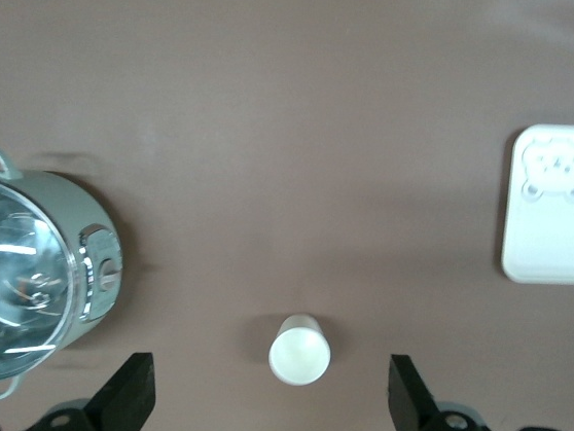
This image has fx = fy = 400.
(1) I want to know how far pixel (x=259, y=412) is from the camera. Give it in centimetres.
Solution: 60.7
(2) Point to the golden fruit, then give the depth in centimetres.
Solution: No golden fruit visible
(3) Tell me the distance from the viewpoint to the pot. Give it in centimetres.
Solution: 48.9
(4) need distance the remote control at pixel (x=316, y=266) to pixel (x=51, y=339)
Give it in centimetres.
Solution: Not in this picture
